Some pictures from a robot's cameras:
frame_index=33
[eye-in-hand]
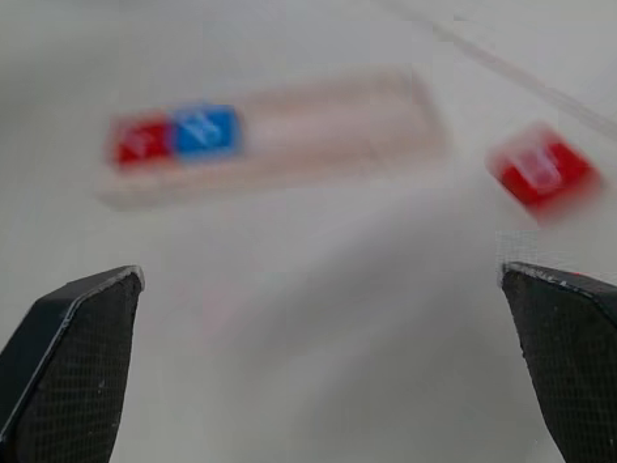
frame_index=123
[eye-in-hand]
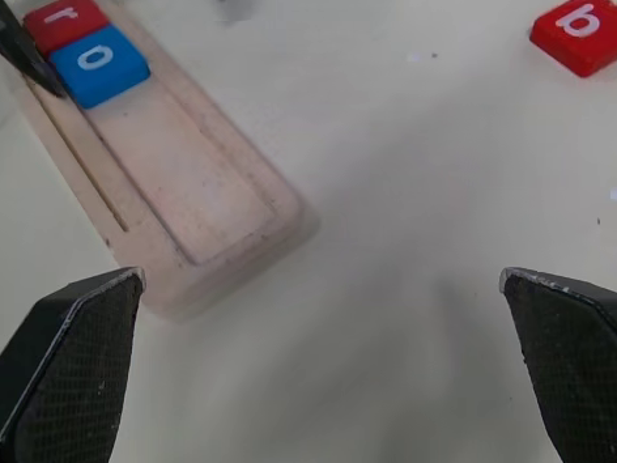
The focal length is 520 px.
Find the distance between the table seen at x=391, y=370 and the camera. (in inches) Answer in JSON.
{"result_in": 5.3}
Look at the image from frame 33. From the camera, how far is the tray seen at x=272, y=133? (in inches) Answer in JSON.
{"result_in": 10.3}
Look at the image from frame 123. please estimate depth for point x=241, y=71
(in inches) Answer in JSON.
{"result_in": 8.1}
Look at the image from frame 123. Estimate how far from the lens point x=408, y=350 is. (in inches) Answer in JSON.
{"result_in": 5.4}
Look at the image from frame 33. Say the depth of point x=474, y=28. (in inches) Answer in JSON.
{"result_in": 11.2}
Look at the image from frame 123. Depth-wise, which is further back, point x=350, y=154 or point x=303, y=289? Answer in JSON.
{"result": "point x=350, y=154"}
